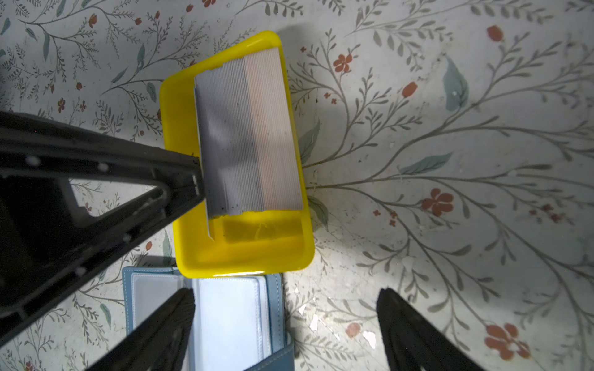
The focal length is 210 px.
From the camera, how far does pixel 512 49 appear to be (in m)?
0.12

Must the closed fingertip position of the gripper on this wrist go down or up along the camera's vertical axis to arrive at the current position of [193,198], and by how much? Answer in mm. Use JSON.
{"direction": "up", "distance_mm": 44}

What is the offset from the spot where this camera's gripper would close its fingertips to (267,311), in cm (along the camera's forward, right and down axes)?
(5.7, -1.6, 3.7)

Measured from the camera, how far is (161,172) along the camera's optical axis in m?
0.09

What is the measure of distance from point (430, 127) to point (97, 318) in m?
0.35

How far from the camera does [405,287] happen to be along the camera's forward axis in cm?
13.0

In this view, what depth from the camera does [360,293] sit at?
0.14 meters

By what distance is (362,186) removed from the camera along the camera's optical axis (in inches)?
5.53

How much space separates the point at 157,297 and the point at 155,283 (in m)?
0.01

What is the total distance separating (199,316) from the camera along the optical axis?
0.17m

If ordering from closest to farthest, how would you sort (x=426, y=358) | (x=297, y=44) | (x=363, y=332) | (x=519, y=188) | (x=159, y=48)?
(x=426, y=358) < (x=519, y=188) < (x=363, y=332) < (x=297, y=44) < (x=159, y=48)

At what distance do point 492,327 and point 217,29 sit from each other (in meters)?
0.28

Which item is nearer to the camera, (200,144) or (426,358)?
(426,358)

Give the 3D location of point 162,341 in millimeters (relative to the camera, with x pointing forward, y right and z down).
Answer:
(71, -43, 51)

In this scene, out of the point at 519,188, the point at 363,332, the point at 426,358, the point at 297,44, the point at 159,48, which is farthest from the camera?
the point at 159,48

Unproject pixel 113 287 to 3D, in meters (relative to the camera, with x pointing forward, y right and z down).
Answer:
(0.217, -0.181, 0.103)

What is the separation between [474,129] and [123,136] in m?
0.30

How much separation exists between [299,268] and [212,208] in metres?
0.06

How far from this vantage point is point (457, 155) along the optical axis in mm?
124

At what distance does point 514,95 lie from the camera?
0.380 ft

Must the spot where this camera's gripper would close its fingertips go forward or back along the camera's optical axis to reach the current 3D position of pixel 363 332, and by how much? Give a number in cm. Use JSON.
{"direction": "forward", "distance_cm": 4.1}

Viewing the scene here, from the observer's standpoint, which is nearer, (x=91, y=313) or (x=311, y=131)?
(x=311, y=131)

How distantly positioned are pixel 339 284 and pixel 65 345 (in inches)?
12.86

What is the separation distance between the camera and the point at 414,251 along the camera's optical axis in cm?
12.9

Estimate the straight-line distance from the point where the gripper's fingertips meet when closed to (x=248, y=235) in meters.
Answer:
0.07

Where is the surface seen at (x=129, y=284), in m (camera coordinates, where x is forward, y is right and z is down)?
(0.194, -0.148, 0.090)

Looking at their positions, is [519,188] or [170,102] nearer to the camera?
[519,188]
